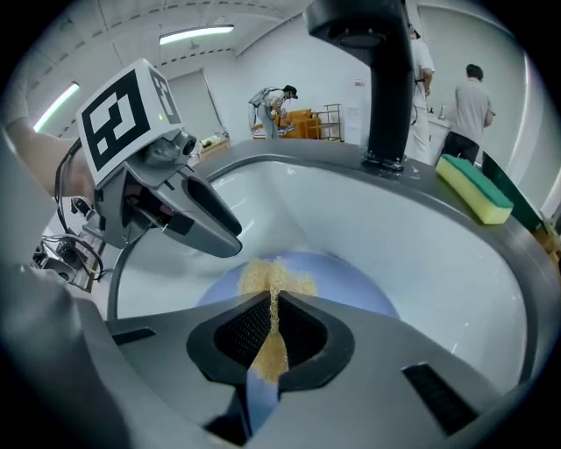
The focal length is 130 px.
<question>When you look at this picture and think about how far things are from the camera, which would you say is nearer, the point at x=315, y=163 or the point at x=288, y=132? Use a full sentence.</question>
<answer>Between the point at x=288, y=132 and the point at x=315, y=163, the nearer to the camera turns out to be the point at x=315, y=163.</answer>
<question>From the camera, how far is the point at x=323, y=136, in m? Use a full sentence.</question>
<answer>The distance between the lens and the point at x=323, y=136 is 2.14 meters.</answer>
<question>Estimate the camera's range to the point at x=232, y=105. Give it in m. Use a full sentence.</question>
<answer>The camera sees the point at x=232, y=105 at a depth of 2.54 meters.</answer>
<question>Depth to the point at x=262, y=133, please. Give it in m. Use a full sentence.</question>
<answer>From where the picture was taken, the point at x=262, y=133 is about 2.65 meters away.</answer>
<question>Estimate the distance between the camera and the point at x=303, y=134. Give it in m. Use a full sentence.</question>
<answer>The z-distance from the camera to the point at x=303, y=134 is 2.03 meters.</answer>
